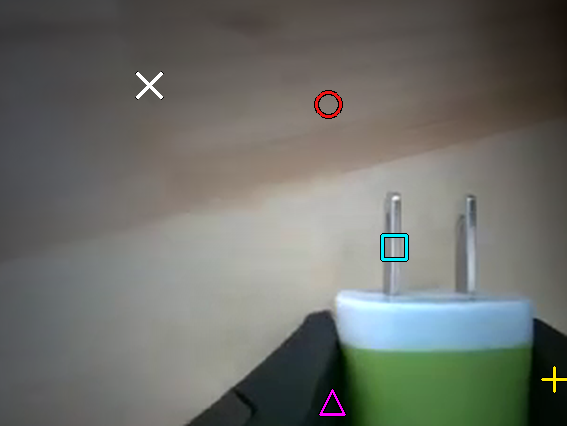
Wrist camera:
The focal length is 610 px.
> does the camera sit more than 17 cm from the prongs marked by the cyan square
no
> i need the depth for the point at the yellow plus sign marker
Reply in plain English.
That's 7.9 cm.
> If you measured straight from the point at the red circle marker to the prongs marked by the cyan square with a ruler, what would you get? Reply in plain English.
Roughly 3.0 cm in a straight line.
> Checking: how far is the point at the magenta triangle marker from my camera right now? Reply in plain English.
Approximately 8.3 cm.
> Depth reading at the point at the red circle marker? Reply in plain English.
Looks like 11.9 cm.
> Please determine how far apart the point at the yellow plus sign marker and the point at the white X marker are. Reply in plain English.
It's about 8.3 cm.
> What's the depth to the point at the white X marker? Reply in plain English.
It's about 11.5 cm away.
